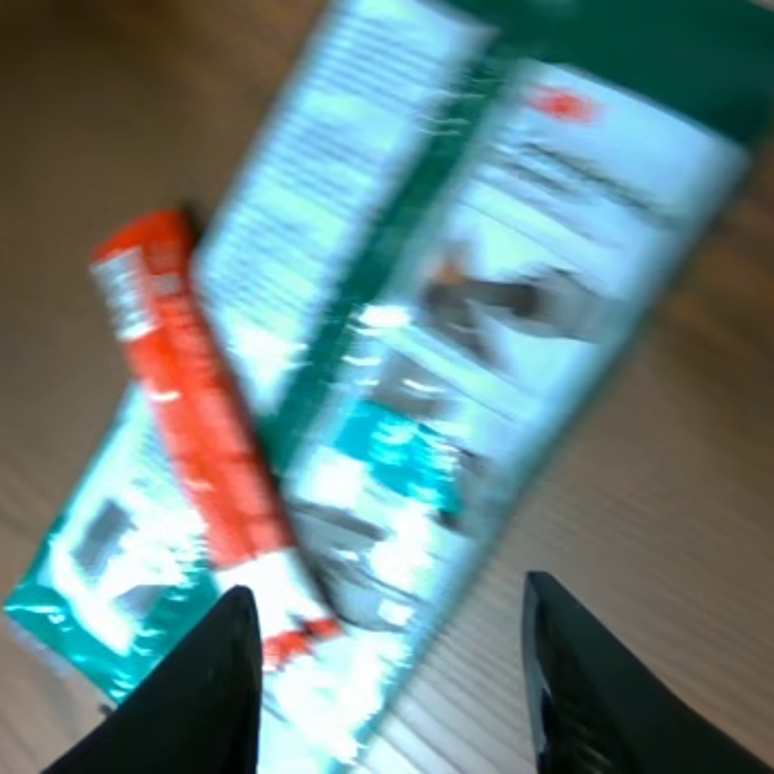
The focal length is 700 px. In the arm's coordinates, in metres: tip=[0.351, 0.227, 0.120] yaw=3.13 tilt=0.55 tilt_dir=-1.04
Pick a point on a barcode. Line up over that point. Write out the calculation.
Barcode: pixel (119, 267)
Spot straight below the gripper: (495, 515)
Offset right in the image ≈ -0.129 m
Offset up in the image ≈ 0.080 m
Image right, in the arm's axes = (cos(yaw), sin(yaw)) = (cos(3.13), sin(3.13)) = (-1.000, 0.012)
Image up, in the arm's axes = (-sin(yaw), cos(yaw)) = (-0.012, -1.000)
Move = offset right × image right + offset up × image up = -0.129 × (-1.000, 0.012) + 0.080 × (-0.012, -1.000) = (0.128, -0.082) m
Goal = tip + move = (0.351, 0.227) + (0.128, -0.082) = (0.479, 0.145) m
Distance to move = √(0.128² + (-0.082)²) = 0.152 m
Lined up to begin with (within 0.02 m)? 0.152 ≥ 0.02, so no
